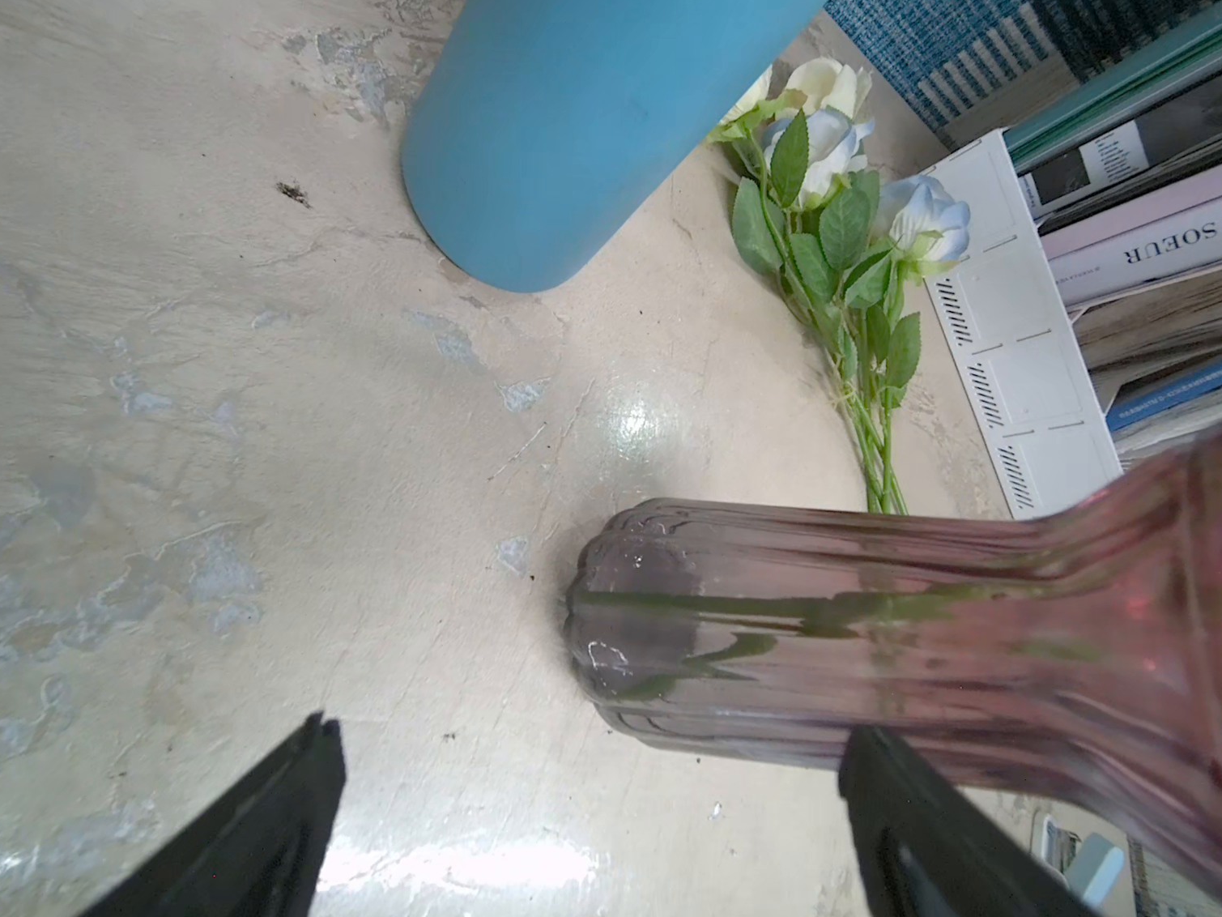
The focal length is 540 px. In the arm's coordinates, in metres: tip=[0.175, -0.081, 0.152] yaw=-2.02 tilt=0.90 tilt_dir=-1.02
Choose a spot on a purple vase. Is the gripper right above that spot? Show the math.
Purple vase: at (1091, 657)
Where the gripper would land: (393, 668)
Error right in the image ~ 0.079 m
Error up in the image ~ 0.014 m
Image right, in the arm's axes = (cos(yaw), sin(yaw)) = (cos(-2.02), sin(-2.02)) = (-0.434, -0.901)
Image up, in the arm's axes = (-sin(yaw), cos(yaw)) = (0.901, -0.434)
Move = error right * image right + error up * image up = 0.079 * (-0.434, -0.901) + 0.014 * (0.901, -0.434) = (-0.022, -0.077) m
Goal = tip + move = (0.175, -0.081) + (-0.022, -0.077) = (0.153, -0.158) m
Length of the move = sqrt((-0.022)**2 + (-0.077)**2) = 0.080 m
Lined up (within 0.02 m)? 0.080 >= 0.02, so no
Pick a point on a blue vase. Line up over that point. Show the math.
Blue vase: at (594, 70)
Where the gripper would land: (393, 668)
Error right in the image ~ 0.011 m
Error up in the image ~ 0.162 m
Image right, in the arm's axes = (cos(yaw), sin(yaw)) = (cos(-2.02), sin(-2.02)) = (-0.434, -0.901)
Image up, in the arm's axes = (-sin(yaw), cos(yaw)) = (0.901, -0.434)
Move = error right * image right + error up * image up = 0.011 * (-0.434, -0.901) + 0.162 * (0.901, -0.434) = (0.141, -0.080) m
Goal = tip + move = (0.175, -0.081) + (0.141, -0.080) = (0.316, -0.161) m
Length of the move = sqrt(0.141**2 + (-0.080)**2) = 0.162 m
Lined up before the move (within 0.02 m)? 0.162 >= 0.02, so no
